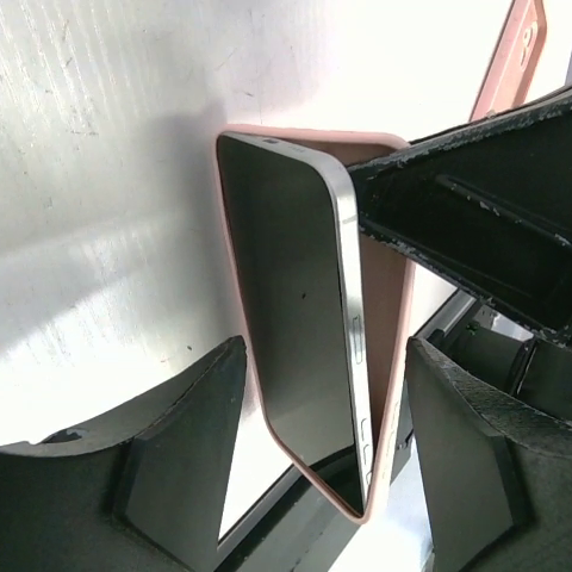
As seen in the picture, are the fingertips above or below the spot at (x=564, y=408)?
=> above
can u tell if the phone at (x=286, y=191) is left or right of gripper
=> left
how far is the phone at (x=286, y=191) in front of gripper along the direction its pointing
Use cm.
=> 2.7
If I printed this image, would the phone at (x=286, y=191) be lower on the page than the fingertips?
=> no
